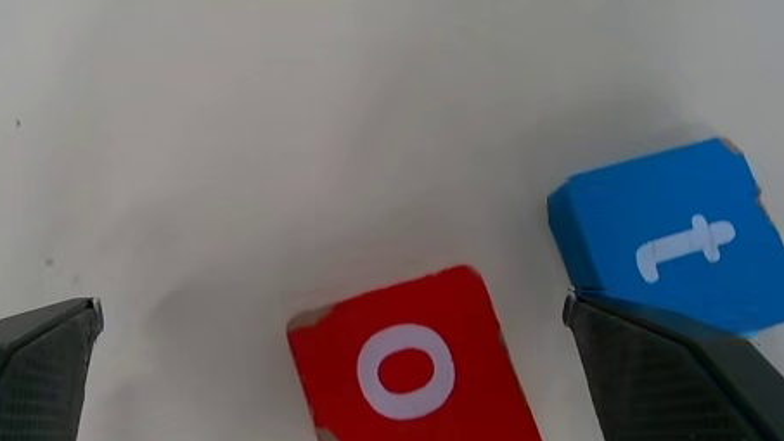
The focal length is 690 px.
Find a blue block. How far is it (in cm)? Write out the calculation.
Position in the image: (670, 229)
Opposite edges: (573, 284), (769, 219)
Size in pixels = √((769 - 573)² + (284 - 219)²) = 206 px
Physical size ≈ 3.1 cm
Distance from the camera = focal length × physical size / size in pixels = 690 × 3.1 / 206 = 10.4 cm
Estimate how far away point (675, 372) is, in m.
0.075
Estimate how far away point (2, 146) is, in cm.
12.1
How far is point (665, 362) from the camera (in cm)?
7.7
